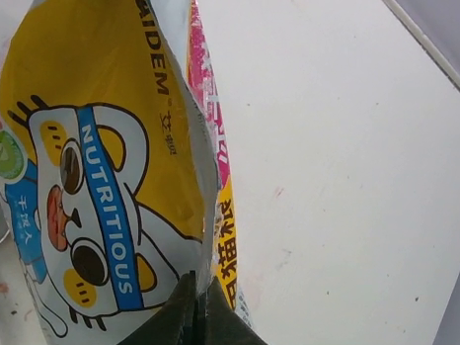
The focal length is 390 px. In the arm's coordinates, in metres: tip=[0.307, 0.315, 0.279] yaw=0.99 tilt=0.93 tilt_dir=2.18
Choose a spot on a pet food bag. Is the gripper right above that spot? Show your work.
Pet food bag: at (110, 152)
Where the gripper would land: (95, 245)
Offset right in the image: about -0.027 m, ignoring height (the point only appears right of the landing spot because of the viewpoint)
Offset up in the image: about 0.053 m
Image right, in the arm's axes = (cos(yaw), sin(yaw)) = (cos(0.99), sin(0.99)) = (0.549, 0.836)
Image up, in the arm's axes = (-sin(yaw), cos(yaw)) = (-0.836, 0.549)
Move = offset right * image right + offset up * image up = -0.027 * (0.549, 0.836) + 0.053 * (-0.836, 0.549) = (-0.059, 0.007) m
Target = tip + move = (0.307, 0.315) + (-0.059, 0.007) = (0.248, 0.322) m
Distance to move = sqrt((-0.059)^2 + 0.007^2) = 0.059 m
Lined up (within 0.02 m)? 0.059 >= 0.02, so no
